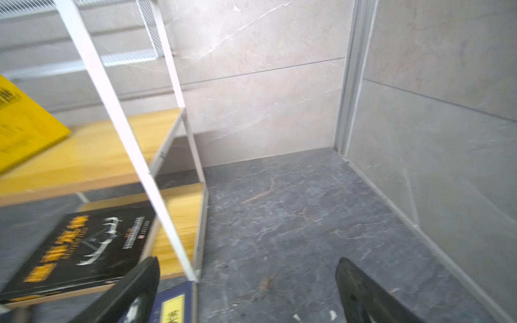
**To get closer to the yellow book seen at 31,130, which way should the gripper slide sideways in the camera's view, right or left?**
left

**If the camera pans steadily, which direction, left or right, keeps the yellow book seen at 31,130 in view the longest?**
left

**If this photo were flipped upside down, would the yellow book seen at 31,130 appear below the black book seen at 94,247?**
yes

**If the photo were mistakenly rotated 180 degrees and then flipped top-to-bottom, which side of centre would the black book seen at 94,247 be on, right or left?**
right

